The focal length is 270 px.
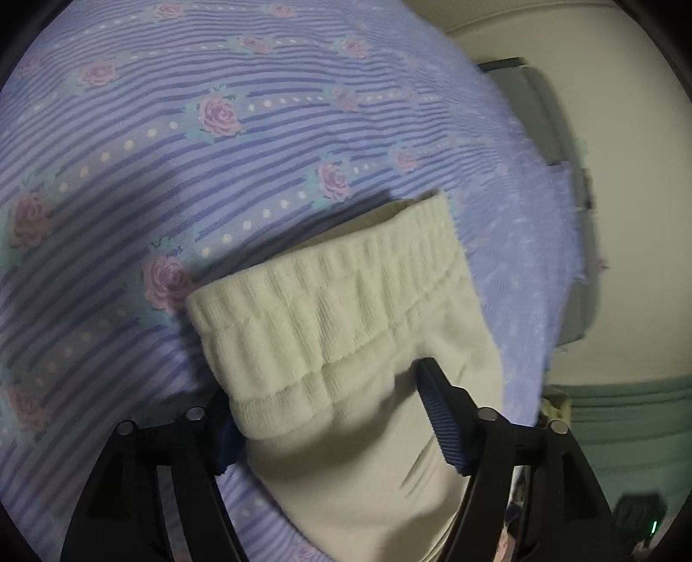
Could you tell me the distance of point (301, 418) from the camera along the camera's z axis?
76mm

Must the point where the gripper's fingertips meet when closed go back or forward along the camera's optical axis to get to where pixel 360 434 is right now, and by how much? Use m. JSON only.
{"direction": "back", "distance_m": 0.040}

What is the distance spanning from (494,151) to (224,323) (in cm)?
52.0

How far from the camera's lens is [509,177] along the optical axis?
43.6 cm

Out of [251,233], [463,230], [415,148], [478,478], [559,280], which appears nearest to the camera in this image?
[478,478]

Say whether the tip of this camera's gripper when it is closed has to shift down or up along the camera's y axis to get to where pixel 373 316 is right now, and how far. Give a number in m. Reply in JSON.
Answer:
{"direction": "up", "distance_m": 0.027}

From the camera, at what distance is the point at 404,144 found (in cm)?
16.6

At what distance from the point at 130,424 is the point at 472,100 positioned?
59.3 cm

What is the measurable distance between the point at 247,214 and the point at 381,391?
0.286 feet

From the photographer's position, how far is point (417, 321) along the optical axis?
0.365 feet

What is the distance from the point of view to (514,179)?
506 millimetres

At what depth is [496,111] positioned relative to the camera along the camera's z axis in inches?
24.67

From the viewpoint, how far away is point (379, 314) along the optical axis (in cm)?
9.7

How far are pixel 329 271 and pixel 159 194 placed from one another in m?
0.069

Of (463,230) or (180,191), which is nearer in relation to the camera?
(180,191)

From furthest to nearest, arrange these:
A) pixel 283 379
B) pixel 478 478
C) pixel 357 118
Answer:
pixel 357 118
pixel 283 379
pixel 478 478

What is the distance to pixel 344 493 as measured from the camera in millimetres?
84

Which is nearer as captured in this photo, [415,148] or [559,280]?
[415,148]

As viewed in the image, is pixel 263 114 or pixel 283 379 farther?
pixel 263 114

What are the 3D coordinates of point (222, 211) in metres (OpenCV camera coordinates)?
(-0.046, -0.032, 0.091)

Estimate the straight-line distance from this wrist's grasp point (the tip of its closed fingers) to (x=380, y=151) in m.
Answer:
0.129

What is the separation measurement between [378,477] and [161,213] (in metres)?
0.136

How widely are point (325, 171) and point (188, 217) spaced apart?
0.230 feet

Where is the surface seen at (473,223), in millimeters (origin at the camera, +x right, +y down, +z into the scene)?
(131, -71, 236)

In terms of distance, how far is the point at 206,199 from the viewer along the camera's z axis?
8.7 cm

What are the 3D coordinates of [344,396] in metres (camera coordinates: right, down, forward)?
(0.001, 0.035, 0.086)

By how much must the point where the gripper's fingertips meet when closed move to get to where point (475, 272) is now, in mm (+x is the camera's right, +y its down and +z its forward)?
(125, -56, 97)
